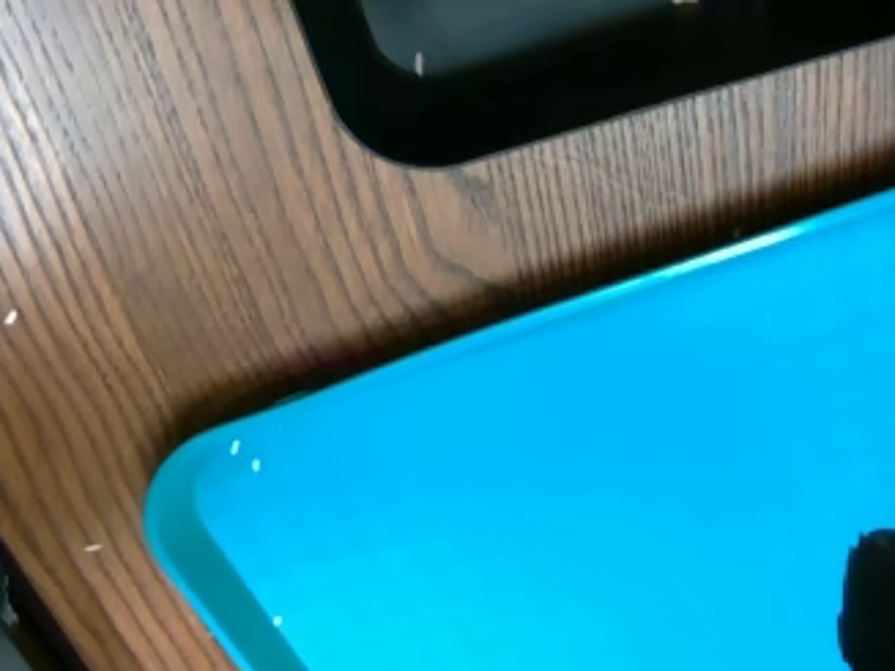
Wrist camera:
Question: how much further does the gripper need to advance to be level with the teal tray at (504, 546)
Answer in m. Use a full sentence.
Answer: The along-axis distance from the fingertips to the teal tray at (504, 546) works out to 0.178m.

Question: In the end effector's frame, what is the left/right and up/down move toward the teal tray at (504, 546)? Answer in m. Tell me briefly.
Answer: Shift 0.030m to the right and 0.173m down.

